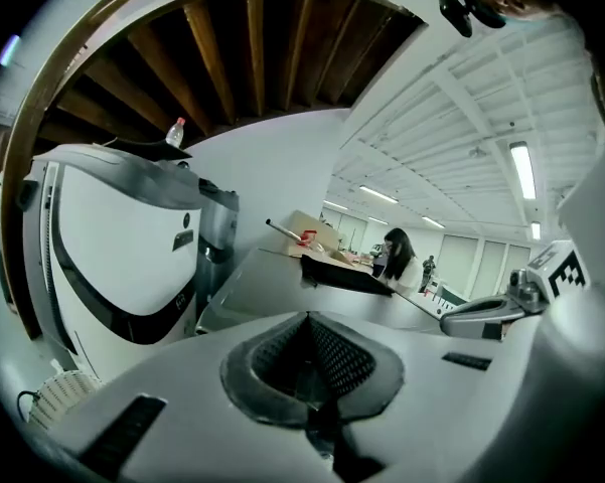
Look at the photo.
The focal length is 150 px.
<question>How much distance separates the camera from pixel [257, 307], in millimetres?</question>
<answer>Approximately 243 mm.</answer>
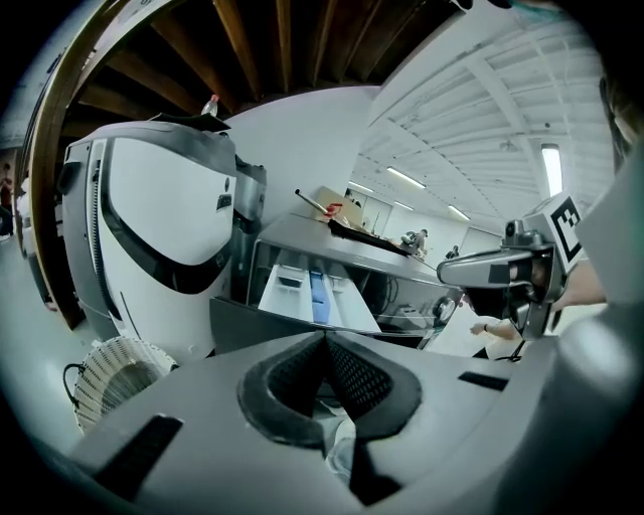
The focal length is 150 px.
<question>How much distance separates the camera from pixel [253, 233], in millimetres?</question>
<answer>Approximately 1097 mm.</answer>
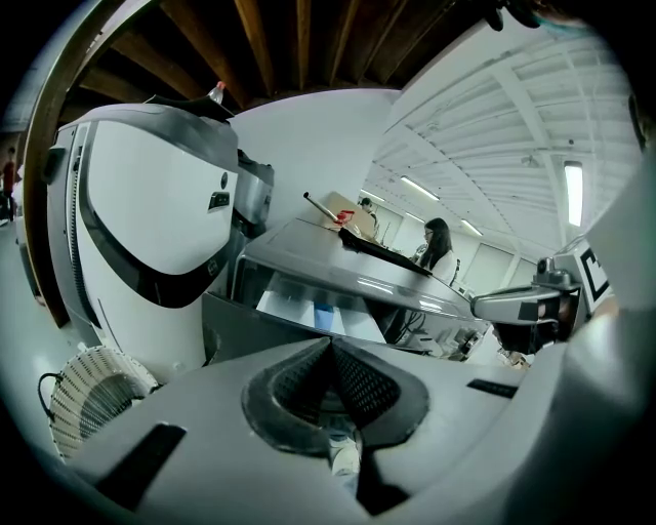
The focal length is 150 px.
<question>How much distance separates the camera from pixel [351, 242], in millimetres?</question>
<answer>Approximately 474 mm.</answer>
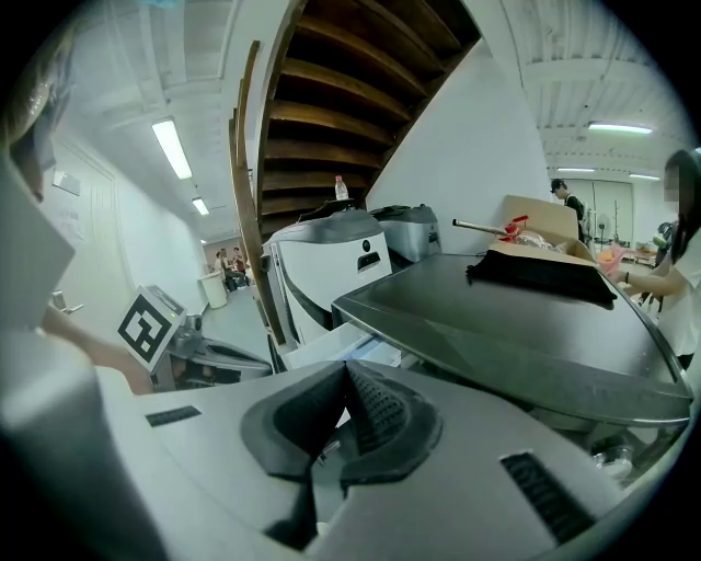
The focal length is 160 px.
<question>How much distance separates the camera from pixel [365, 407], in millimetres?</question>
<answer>Approximately 83 mm.</answer>
